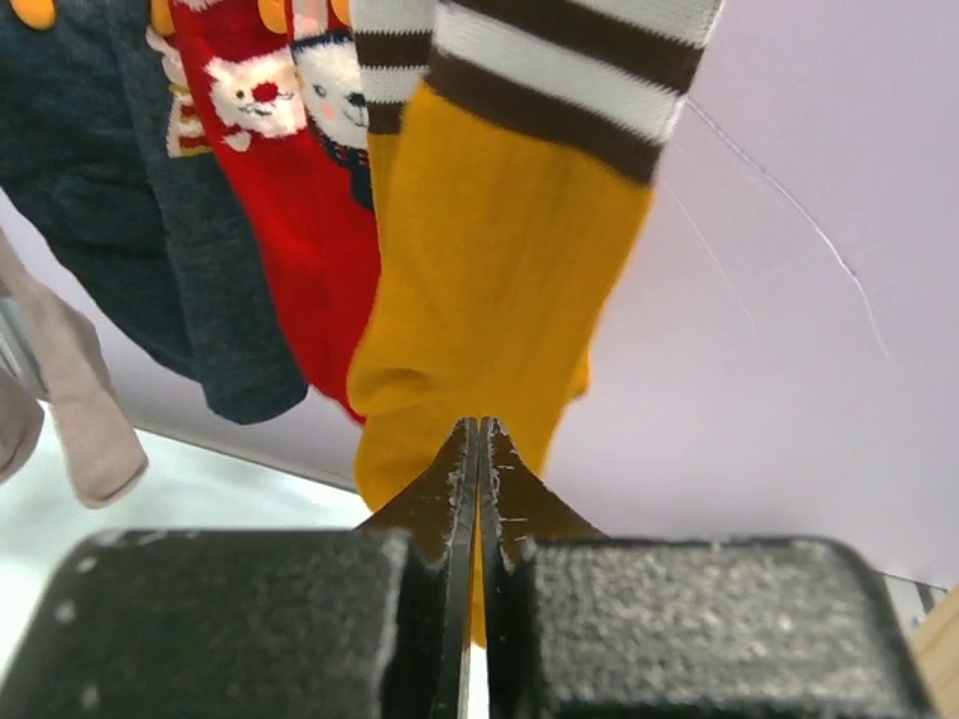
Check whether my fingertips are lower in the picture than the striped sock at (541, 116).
yes

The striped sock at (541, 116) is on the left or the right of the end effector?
right

